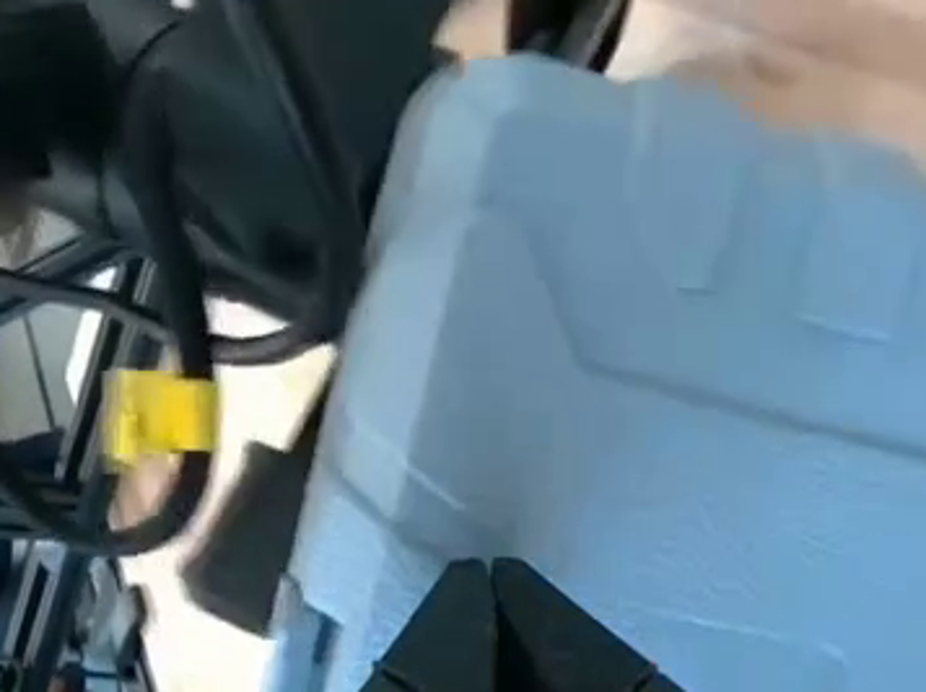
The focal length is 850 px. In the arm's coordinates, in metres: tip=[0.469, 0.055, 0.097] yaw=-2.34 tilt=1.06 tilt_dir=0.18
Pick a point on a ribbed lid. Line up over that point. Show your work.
Ribbed lid: pixel (769, 441)
Spot straight below the gripper: (629, 611)
Offset right in the image ≈ 0.017 m
Offset up in the image ≈ 0.023 m
Image right, in the arm's axes = (cos(yaw), sin(yaw)) = (cos(-2.34), sin(-2.34)) = (-0.696, -0.718)
Image up, in the arm's axes = (-sin(yaw), cos(yaw)) = (0.718, -0.696)
Move = offset right · image right + offset up · image up = 0.017 · (-0.696, -0.718) + 0.023 · (0.718, -0.696) = (0.005, -0.028) m
New position = tip + move = (0.469, 0.055) + (0.005, -0.028) = (0.474, 0.027) m
Length of the move = √(0.005² + (-0.028)²) = 0.028 m
Lined up before moving (within 0.02 m)? 0.028 ≥ 0.02, so no
